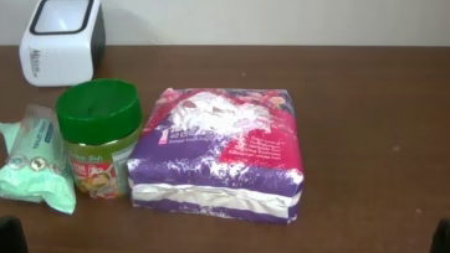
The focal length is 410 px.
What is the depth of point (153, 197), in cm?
31.6
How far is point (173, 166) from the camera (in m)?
0.300
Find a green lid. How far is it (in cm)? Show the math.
Location: (98, 110)
Endpoints: (59, 120), (138, 103)
Size in pixels = √((138 − 59)² + (120 − 103)²) = 81 px
Actual size ≈ 6.0 cm
Distance = focal length × actual size ÷ size in pixels = 410 × 6.0 ÷ 81 = 30.4 cm
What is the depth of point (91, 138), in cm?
30.5
